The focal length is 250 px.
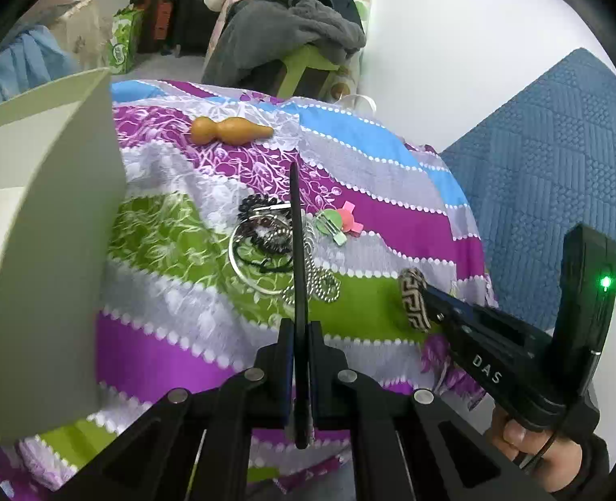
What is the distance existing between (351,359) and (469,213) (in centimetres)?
28.7

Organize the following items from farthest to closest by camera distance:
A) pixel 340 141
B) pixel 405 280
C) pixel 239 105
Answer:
pixel 340 141
pixel 239 105
pixel 405 280

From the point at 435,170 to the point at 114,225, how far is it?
16.43 inches

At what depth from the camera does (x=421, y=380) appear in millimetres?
208

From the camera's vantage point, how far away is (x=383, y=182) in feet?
0.968

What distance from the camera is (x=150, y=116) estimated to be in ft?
0.578

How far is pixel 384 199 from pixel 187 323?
10.04 inches

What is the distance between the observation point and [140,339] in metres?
0.120

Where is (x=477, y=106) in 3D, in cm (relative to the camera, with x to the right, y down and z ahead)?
(34.4, -29.4, 35.1)

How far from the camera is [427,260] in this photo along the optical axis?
0.270m

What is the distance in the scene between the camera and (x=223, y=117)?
0.225 m

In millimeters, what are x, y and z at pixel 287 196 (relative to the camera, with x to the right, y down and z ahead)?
(-19, -49, 222)

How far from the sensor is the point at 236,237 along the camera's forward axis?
18.4cm

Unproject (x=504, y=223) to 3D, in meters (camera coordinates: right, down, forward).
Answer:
(0.301, -0.045, 0.292)

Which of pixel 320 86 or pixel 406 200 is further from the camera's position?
pixel 320 86

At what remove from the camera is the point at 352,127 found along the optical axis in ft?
0.990

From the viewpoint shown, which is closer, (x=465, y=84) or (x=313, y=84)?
(x=465, y=84)

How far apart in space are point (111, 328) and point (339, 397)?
0.473 feet

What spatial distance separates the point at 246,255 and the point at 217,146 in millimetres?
115

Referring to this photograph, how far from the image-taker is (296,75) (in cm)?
52.2

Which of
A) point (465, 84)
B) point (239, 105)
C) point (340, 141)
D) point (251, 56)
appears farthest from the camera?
point (251, 56)

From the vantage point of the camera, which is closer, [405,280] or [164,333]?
[164,333]

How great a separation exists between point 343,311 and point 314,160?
0.526 feet
